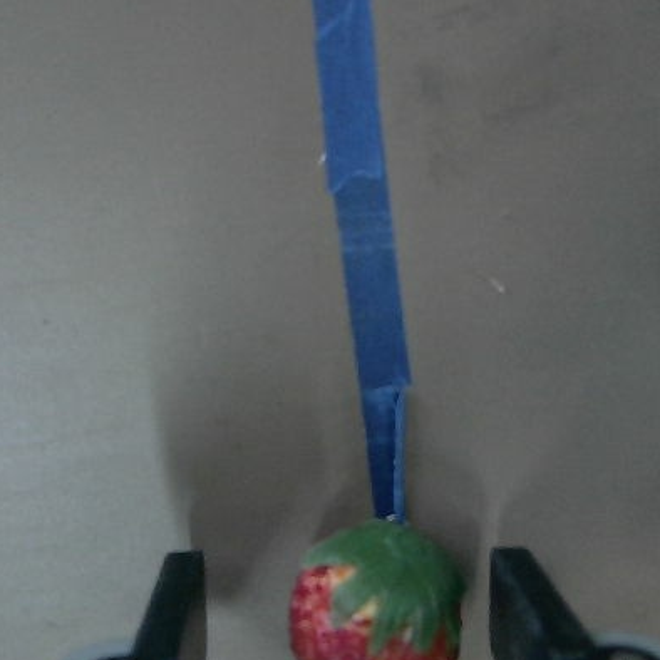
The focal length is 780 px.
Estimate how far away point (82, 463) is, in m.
0.152
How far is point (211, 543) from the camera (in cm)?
15.5
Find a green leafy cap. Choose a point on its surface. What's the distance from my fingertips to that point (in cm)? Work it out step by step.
Where the fingertips would meet: pixel (346, 590), depth ≈ 16.0 cm
Green leafy cap: pixel (412, 580), depth ≈ 13.7 cm
Forward = object depth - fingertip depth = 13.7 - 16.0 = -2.3 cm
Right of the fingertips ≈ 1.0 cm
Down from the fingertips ≈ -1.0 cm
Straight-line distance = sqrt(forward^2 + right^2 + down^2) = sqrt((-2.3)^2 + 1.0^2 + (-1.0)^2) = 2.7 cm
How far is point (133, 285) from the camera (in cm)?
14.5
